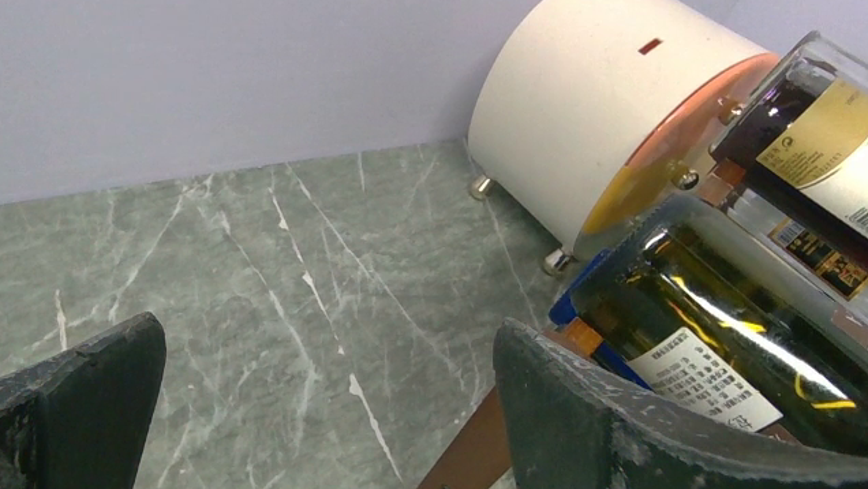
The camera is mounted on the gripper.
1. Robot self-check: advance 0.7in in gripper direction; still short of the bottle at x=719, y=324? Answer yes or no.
yes
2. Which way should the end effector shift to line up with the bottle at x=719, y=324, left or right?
right
